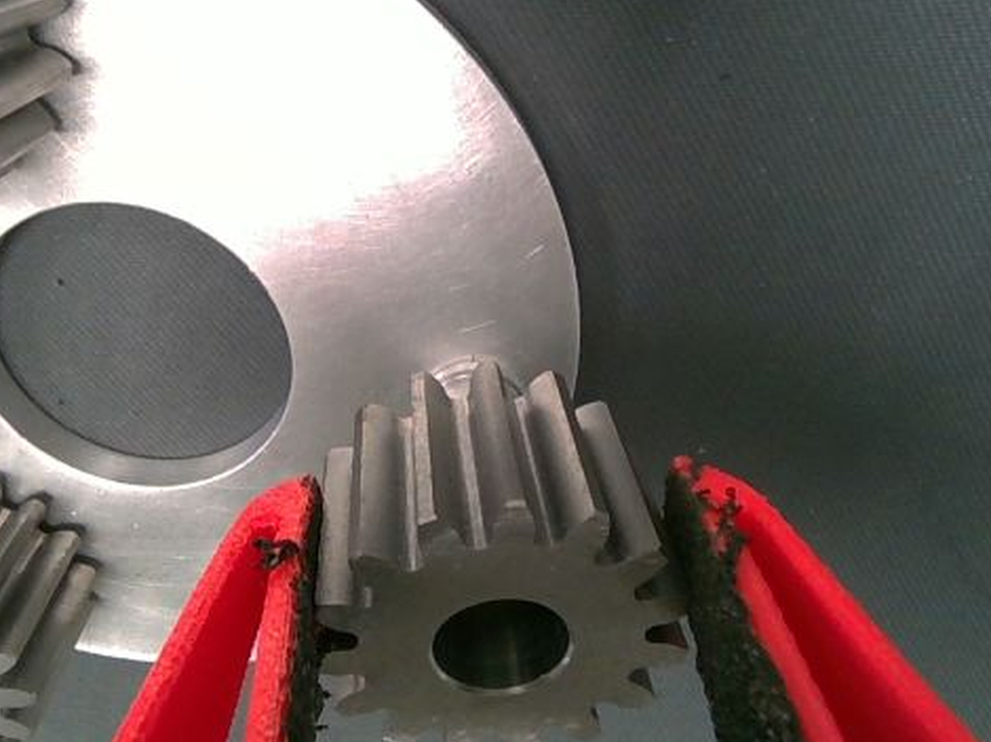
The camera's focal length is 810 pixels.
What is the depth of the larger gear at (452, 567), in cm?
8.2
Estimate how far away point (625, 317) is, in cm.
12.9
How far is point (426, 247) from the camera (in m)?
0.115
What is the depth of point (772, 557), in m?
0.075
